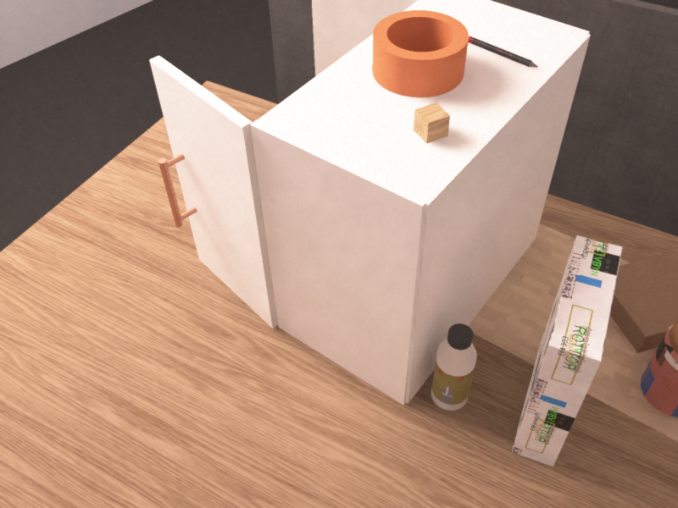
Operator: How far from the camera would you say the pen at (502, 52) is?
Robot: ~82.9cm
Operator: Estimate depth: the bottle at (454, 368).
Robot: ~85.3cm
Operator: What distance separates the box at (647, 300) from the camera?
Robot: ~99.3cm
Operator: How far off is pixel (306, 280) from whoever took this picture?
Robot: ~88.7cm
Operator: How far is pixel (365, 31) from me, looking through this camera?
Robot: ~104.7cm
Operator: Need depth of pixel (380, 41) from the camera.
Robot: ~77.2cm
